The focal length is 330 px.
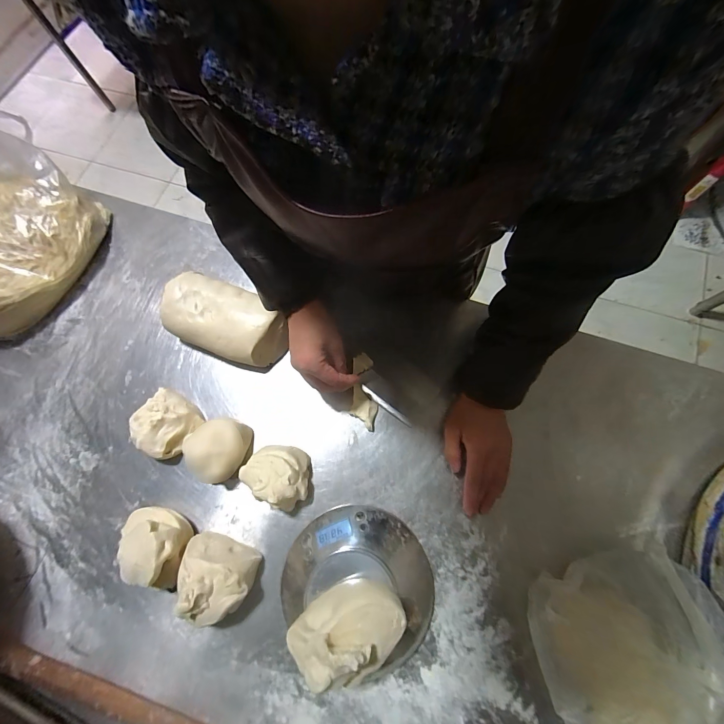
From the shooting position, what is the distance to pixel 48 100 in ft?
6.02

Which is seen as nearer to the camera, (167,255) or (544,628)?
(544,628)

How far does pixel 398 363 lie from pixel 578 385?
0.26 m

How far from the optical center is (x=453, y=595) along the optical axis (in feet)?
1.41

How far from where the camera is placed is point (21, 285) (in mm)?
553

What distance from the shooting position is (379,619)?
0.34 metres

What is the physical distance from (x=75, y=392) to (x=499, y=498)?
2.240 ft

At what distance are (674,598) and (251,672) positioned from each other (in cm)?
49.1

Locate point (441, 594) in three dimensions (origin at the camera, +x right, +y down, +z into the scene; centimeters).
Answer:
(10.3, 30.3, 43.0)

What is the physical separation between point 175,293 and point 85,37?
2157 mm

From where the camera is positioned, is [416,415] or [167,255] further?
[167,255]

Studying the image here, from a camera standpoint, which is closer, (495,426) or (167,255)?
(495,426)

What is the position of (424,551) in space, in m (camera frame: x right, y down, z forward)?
(0.085, 0.256, 0.446)

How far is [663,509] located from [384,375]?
41.1 centimetres

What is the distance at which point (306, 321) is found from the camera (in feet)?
1.36

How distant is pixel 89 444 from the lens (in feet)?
1.70

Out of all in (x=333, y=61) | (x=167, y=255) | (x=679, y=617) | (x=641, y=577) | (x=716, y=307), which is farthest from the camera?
(x=716, y=307)

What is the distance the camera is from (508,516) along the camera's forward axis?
446 mm

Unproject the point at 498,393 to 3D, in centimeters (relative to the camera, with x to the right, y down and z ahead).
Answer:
(18.5, 4.2, 44.7)

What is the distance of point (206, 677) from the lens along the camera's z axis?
0.42m

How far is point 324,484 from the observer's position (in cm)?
48.2

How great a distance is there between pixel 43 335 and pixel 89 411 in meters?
0.19

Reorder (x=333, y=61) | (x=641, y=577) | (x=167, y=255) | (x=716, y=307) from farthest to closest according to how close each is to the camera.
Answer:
1. (x=716, y=307)
2. (x=167, y=255)
3. (x=641, y=577)
4. (x=333, y=61)
